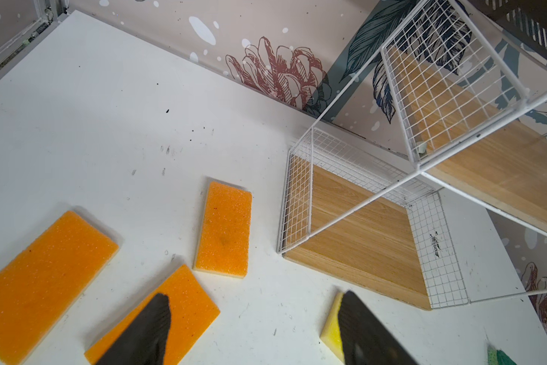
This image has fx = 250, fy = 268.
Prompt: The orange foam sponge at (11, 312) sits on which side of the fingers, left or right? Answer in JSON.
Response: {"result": "left"}

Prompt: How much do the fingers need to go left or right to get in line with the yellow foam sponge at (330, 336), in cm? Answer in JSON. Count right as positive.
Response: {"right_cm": 11}

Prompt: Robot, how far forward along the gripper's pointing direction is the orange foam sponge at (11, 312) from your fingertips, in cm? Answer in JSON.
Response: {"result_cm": 8}

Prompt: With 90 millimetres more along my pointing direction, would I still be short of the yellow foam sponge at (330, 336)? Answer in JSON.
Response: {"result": true}

